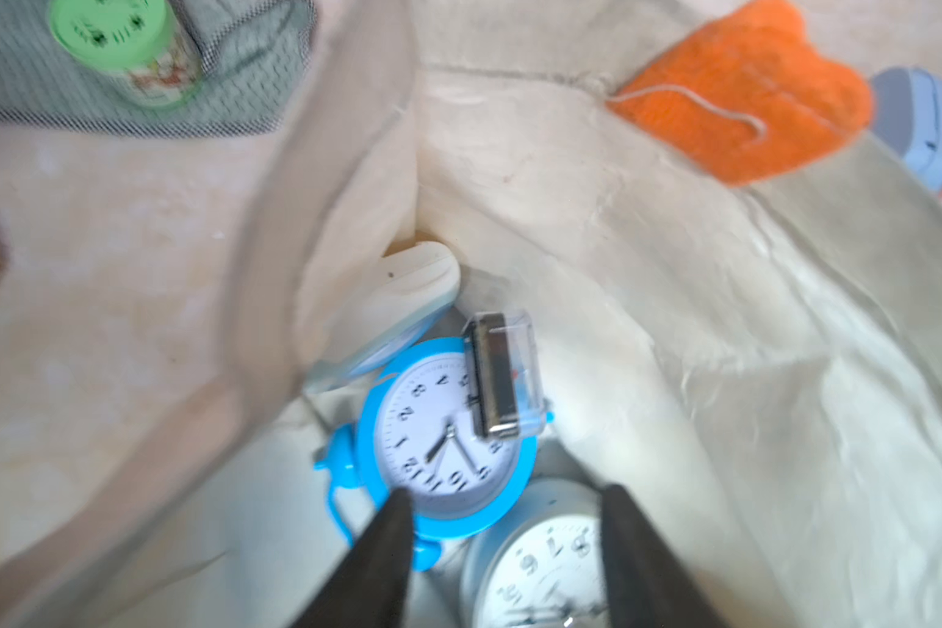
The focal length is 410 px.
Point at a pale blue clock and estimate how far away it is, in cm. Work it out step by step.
Position in the image: (410, 445)
Opposite edges: (369, 394), (475, 533)
Size in pixels = sqrt((475 - 369)**2 + (533 - 394)**2) = 175 px
Physical size ~ 9.5 cm
Depth = focal length * physical size / size in pixels = 410 * 9.5 / 175 = 22.3 cm
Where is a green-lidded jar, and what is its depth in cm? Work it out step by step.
Position in the image: (118, 28)
Opposite edges: (96, 71), (167, 1)
Size in pixels = sqrt((167 - 96)**2 + (71 - 1)**2) = 100 px
Physical size ~ 6.3 cm
Depth = focal length * physical size / size in pixels = 410 * 6.3 / 100 = 25.8 cm
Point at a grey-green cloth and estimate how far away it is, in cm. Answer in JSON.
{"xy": [53, 84], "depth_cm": 29.9}
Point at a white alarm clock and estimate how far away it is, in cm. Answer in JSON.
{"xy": [532, 569], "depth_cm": 23.0}
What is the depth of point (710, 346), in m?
0.163
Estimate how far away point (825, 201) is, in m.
0.100
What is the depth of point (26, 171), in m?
0.291
